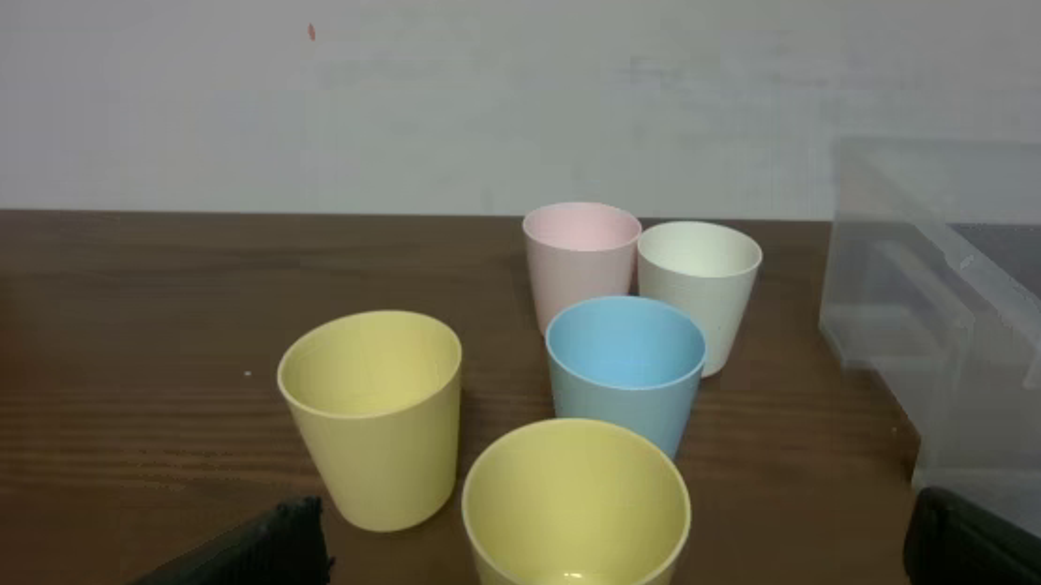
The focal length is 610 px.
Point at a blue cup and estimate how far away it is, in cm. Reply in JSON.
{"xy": [623, 342], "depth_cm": 32.1}
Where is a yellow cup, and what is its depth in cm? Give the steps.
Position in the image: (368, 370)
Edge pixels: (369, 314), (369, 529)
Apparent size = 529 - 314 = 215 px
Real size ≈ 10.0 cm
Depth = focal length * real size / apparent size = 610 * 10.0 / 215 = 28.4 cm
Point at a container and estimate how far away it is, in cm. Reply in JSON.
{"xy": [1010, 299], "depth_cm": 24.3}
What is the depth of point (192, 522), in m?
0.289
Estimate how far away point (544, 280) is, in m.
0.377
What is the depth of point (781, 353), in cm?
42.7
